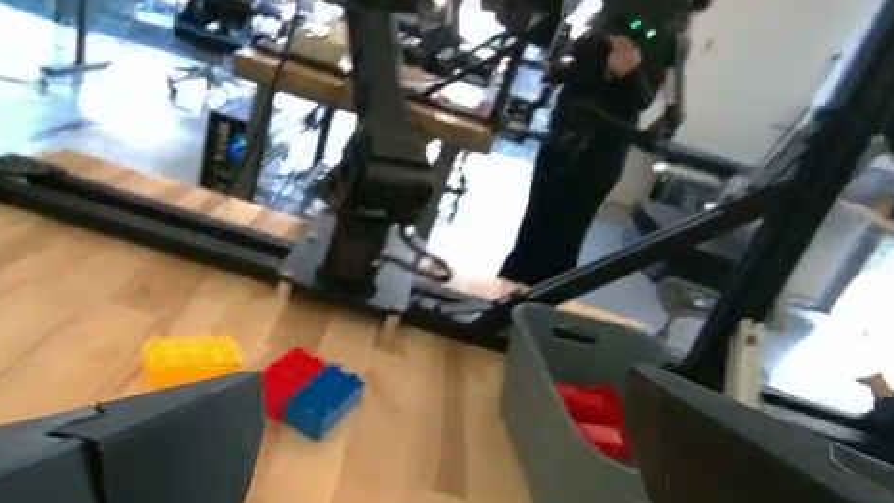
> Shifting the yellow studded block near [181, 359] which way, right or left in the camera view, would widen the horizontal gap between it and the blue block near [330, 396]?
left
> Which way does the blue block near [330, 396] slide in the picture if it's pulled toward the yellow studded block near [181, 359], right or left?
left
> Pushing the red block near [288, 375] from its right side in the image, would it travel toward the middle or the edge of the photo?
the edge
